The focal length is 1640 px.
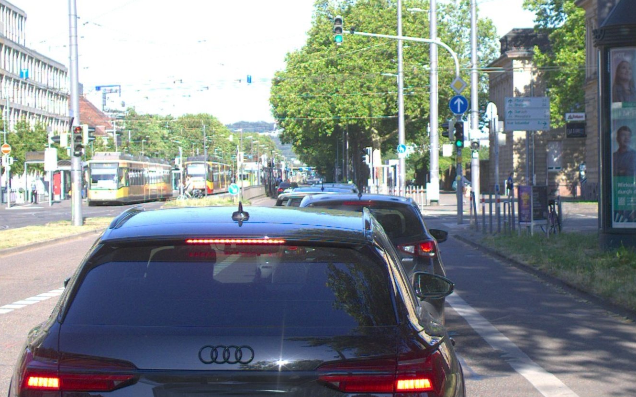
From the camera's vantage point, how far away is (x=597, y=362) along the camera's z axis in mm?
14604

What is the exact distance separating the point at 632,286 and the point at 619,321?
3.28 m

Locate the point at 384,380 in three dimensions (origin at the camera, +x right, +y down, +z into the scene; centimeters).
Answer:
(24, 66, 598)

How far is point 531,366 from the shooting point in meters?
14.4

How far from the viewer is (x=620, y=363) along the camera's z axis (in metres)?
14.6

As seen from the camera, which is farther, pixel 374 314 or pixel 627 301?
pixel 627 301

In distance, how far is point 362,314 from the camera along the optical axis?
600cm

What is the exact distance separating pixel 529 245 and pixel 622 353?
59.5ft

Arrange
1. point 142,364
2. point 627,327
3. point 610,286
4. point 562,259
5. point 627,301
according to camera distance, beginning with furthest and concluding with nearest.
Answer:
point 562,259 > point 610,286 > point 627,301 > point 627,327 > point 142,364

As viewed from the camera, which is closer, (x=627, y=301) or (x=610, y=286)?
(x=627, y=301)

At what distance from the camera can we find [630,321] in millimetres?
19055

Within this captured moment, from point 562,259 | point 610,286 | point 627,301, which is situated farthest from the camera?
point 562,259

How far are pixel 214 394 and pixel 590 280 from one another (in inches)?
730

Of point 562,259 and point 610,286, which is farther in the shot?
point 562,259

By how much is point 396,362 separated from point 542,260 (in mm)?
23725

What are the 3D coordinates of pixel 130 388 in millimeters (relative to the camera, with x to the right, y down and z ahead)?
(-676, 680, 5912)

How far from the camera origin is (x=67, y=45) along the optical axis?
51155 millimetres

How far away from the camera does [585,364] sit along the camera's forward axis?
48.2ft

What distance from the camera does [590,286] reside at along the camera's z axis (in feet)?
77.3

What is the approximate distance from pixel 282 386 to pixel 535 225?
1243 inches

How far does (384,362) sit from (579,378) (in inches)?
302

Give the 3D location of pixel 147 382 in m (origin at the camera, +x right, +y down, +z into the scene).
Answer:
(-0.62, 0.67, 5.97)

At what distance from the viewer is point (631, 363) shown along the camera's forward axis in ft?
47.8
